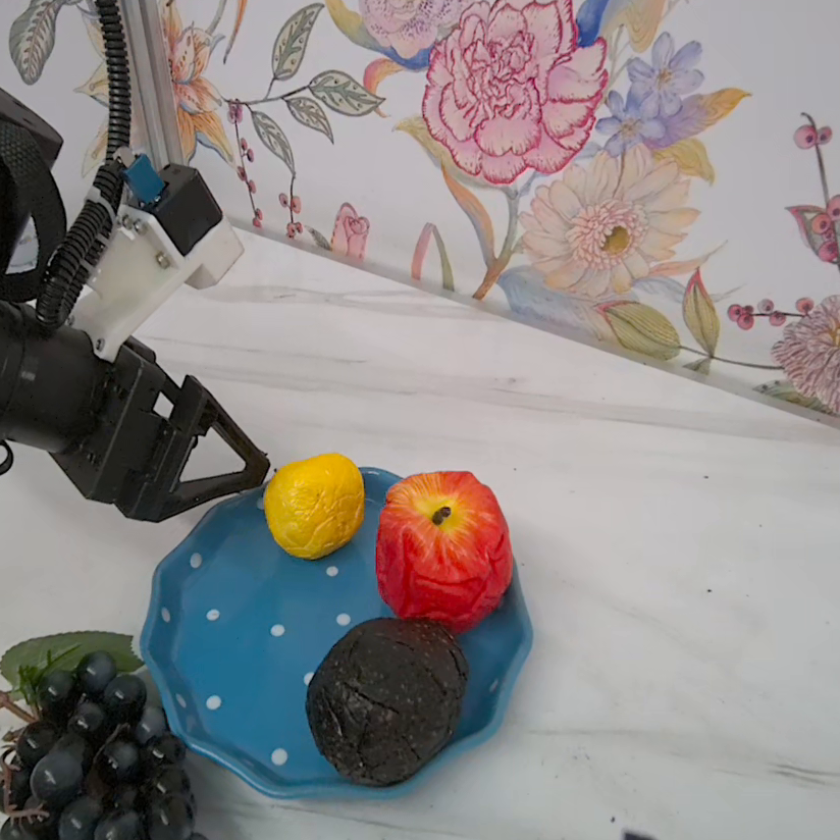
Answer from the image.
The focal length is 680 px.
distance from the small yellow fruit at pixel (312, 502) to the blue polka-dot fruit bowl at pixel (251, 612) (cm) = 7
width (the small yellow fruit at pixel (312, 502)) (cm) = 5
the apple at pixel (441, 527) camera range (cm) = 32
camera depth of the blue polka-dot fruit bowl at pixel (251, 612) (cm) = 37
